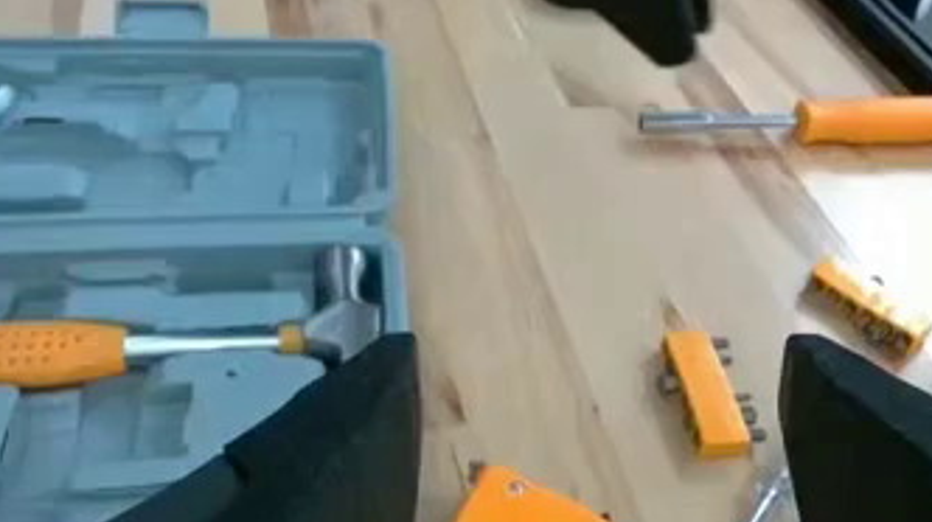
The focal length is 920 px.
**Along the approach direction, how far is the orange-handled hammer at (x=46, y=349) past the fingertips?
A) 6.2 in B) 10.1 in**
A) 6.2 in

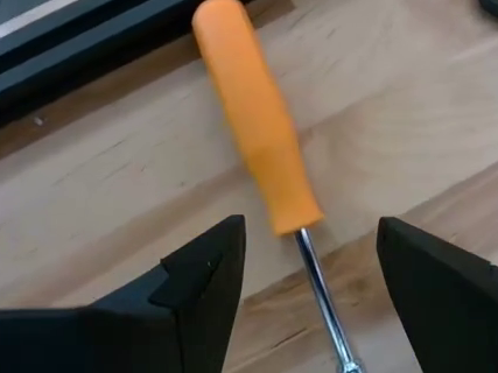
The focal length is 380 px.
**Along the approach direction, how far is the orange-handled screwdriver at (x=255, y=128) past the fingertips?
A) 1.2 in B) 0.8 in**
A) 1.2 in

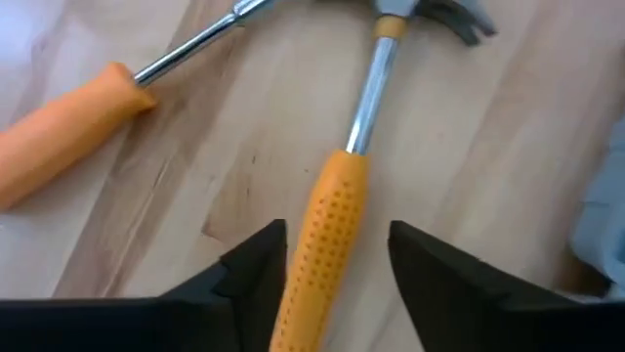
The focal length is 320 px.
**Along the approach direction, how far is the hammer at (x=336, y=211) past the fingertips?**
0.4 in

